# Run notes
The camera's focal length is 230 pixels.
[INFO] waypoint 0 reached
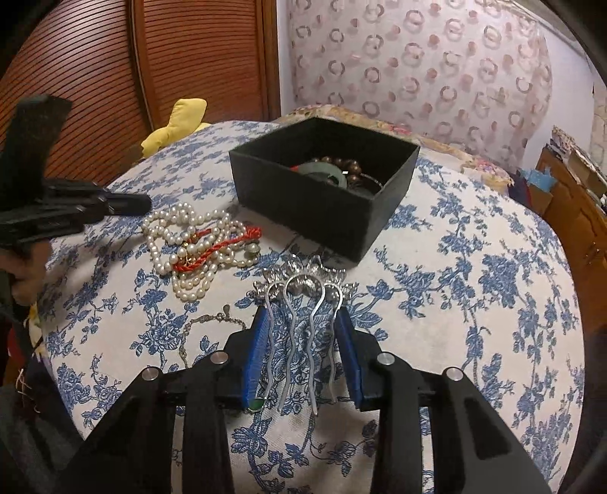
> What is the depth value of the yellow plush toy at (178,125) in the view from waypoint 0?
517 millimetres
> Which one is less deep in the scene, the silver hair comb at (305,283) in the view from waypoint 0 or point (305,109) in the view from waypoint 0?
the silver hair comb at (305,283) in the view from waypoint 0
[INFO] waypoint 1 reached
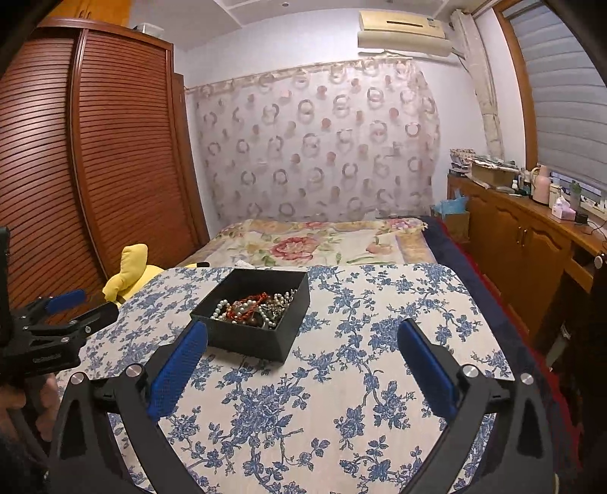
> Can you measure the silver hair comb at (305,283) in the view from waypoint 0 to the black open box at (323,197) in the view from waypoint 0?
57 millimetres
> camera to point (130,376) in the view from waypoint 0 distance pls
108 millimetres
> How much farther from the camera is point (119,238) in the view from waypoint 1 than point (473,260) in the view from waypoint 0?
629 millimetres
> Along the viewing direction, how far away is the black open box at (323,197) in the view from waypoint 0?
146 millimetres
